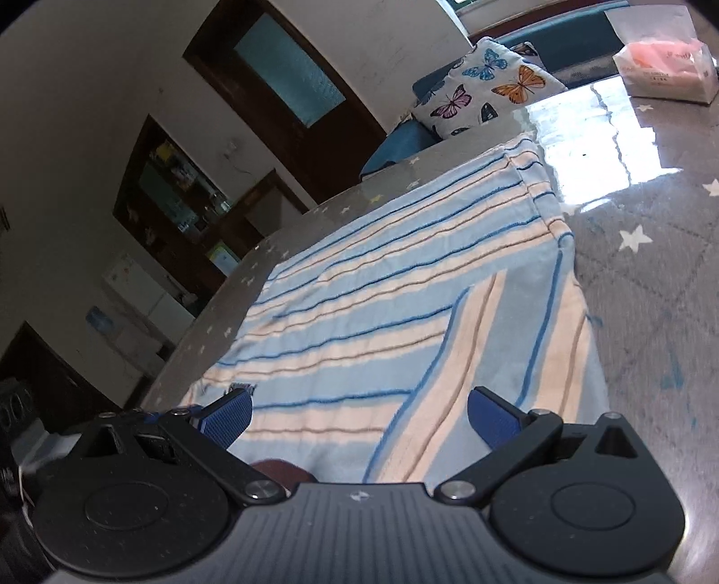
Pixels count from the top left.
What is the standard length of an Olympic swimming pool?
An Olympic swimming pool is 50 metres long.
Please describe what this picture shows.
The picture shows a tilted indoor view of a striped blue and cream cloth lying on a shiny, star-patterned surface, with black gripper fingers in the foreground and a butterfly-print cushion and wooden door behind.
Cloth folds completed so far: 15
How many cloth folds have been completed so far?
A total of 15 cloth folds have been completed so far.
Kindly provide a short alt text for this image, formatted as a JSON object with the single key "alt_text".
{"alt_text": "Black gripper in front of a blue and cream striped cloth on a glossy surface indoors"}
Depth order question: does the butterfly cushion near x=485, y=90 come after the point at x=80, y=342 going away from the camera?
no
